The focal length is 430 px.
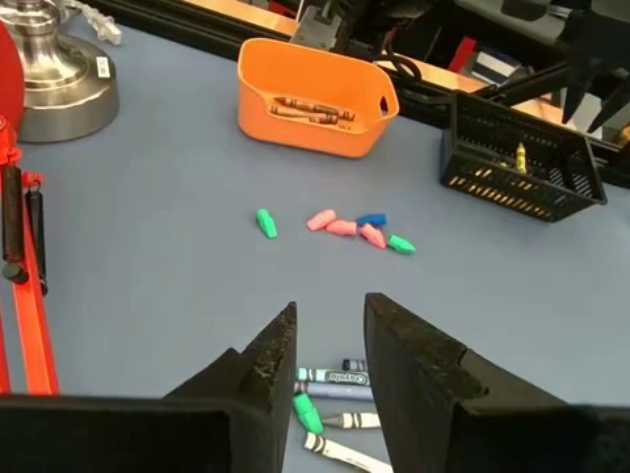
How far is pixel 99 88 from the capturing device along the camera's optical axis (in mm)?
351

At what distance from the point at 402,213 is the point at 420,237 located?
1.15 inches

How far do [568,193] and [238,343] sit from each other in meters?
0.346

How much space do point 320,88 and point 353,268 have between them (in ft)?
0.747

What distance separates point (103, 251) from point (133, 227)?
0.098ft

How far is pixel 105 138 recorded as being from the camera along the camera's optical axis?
0.359m

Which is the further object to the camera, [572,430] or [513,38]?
[513,38]

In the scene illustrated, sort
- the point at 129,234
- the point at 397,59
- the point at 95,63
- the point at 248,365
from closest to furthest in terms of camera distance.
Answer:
1. the point at 248,365
2. the point at 129,234
3. the point at 95,63
4. the point at 397,59

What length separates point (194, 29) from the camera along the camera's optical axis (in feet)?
1.661

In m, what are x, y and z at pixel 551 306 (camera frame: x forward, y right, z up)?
(0.381, 0.203, -0.061)

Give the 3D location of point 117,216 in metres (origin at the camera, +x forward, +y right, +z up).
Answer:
(0.309, -0.150, 0.015)

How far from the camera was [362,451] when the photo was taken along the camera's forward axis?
0.823ft

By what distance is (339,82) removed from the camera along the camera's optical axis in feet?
1.525

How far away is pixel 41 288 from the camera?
8.28 inches

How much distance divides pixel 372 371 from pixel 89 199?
0.956 ft

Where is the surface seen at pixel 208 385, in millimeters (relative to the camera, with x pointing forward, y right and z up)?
(60, -15, -21)

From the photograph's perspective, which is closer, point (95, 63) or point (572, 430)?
point (572, 430)

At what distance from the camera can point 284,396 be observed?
0.068m

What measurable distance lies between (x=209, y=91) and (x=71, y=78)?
0.474ft

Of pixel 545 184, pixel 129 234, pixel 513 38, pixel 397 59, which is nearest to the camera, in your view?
pixel 129 234

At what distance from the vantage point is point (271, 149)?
41.4 cm

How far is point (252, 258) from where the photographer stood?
1.050ft

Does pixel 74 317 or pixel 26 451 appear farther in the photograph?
pixel 74 317
